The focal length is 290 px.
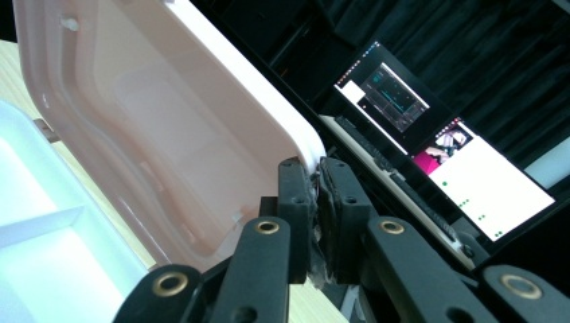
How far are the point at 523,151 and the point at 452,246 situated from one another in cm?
139.8

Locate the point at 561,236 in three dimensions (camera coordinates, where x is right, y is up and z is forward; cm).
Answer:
(96.5, -26.1, 101.3)

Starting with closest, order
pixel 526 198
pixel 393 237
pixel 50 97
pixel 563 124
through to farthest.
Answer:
pixel 393 237 < pixel 50 97 < pixel 526 198 < pixel 563 124

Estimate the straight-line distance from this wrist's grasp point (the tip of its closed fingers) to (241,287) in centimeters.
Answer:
6.4

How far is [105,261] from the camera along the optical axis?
0.225 metres

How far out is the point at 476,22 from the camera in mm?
2170

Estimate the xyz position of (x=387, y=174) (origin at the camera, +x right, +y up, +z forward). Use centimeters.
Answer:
(54.9, -6.9, 155.1)

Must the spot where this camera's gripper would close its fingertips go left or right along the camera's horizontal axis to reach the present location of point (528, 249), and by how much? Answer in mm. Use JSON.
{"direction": "right", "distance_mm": 907}

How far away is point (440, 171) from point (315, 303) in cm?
151.8

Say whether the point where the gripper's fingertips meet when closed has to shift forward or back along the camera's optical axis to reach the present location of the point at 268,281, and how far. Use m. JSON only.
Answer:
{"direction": "back", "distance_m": 0.059}

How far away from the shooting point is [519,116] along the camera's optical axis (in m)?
2.178

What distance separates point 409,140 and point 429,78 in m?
0.720

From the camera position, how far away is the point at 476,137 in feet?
5.446

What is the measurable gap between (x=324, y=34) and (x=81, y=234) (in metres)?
2.430

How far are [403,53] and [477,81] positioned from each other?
1.953 feet

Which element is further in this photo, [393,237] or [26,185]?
[26,185]

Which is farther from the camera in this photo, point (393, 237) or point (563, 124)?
point (563, 124)

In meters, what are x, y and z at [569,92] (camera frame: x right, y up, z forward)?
(2.008, 0.486, 2.052)

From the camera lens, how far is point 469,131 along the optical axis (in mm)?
1675

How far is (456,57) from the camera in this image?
224.3 centimetres

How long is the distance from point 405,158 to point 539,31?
1363 millimetres

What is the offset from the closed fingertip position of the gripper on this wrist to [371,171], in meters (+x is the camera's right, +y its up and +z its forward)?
(0.409, -0.043, 1.289)

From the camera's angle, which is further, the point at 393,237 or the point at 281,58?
the point at 281,58

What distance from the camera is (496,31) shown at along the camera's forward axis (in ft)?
7.045

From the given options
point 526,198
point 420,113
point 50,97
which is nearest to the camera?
point 50,97

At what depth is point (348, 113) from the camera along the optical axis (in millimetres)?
2156

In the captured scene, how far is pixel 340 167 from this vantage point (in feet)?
0.329
